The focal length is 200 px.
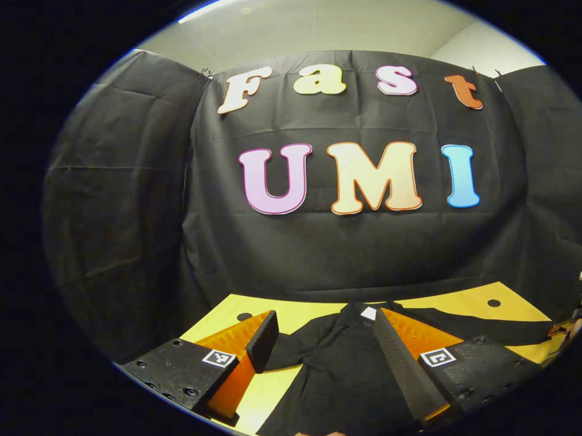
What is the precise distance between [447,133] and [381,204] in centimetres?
45.6

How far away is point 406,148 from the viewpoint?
0.572 meters

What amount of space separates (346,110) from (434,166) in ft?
1.386

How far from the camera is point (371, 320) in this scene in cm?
42.6

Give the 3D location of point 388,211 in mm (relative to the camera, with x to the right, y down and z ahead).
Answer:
(340, -28, 614)

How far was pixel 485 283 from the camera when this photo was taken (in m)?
0.525

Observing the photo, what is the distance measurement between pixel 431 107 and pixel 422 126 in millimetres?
138

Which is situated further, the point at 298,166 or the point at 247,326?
the point at 298,166

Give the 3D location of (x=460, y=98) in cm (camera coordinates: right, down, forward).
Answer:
(72.8, -65.3, 44.9)

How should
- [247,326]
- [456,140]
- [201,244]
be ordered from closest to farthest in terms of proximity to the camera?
[247,326] < [456,140] < [201,244]

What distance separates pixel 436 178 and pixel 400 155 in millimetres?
171

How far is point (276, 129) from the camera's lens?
708mm

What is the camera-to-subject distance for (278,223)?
73.1 cm

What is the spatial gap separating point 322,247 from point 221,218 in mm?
451

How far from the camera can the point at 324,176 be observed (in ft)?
2.183

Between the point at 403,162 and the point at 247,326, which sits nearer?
the point at 247,326

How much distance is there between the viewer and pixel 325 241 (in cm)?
69.5

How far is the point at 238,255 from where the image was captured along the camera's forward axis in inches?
31.74

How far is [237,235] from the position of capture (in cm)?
79.2

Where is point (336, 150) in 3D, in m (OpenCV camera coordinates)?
(0.155, -0.278, 0.648)

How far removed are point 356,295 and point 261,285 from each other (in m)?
0.406

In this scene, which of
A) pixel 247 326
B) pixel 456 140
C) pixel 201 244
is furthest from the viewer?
pixel 201 244

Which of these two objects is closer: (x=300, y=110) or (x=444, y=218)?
(x=444, y=218)
